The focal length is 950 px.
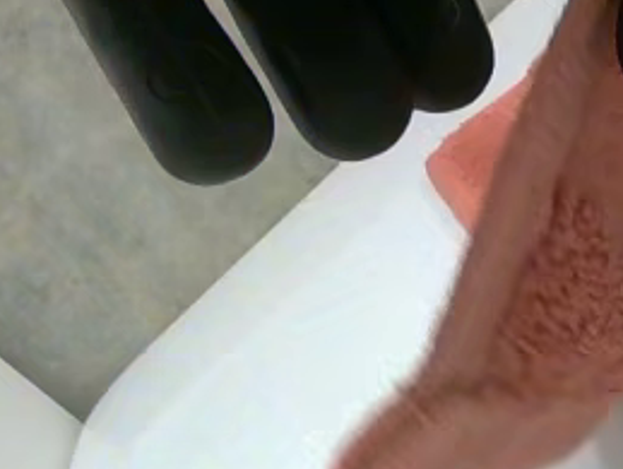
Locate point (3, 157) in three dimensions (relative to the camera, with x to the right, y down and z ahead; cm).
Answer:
(-19.7, -5.1, 64.8)

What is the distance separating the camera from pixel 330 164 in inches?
26.02

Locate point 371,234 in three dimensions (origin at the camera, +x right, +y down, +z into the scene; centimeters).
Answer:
(3.2, 0.0, 48.5)

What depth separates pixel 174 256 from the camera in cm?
67.6

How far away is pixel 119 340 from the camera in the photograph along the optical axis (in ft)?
2.261

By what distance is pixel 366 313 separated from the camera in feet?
1.341

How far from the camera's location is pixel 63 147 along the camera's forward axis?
649 millimetres

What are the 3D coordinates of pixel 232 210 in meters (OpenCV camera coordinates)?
(-0.053, -0.017, 0.669)

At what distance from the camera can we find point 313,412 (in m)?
0.378

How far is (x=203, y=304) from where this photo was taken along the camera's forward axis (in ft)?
2.160

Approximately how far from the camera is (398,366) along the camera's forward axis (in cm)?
34.9

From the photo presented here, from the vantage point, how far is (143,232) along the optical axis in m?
0.669
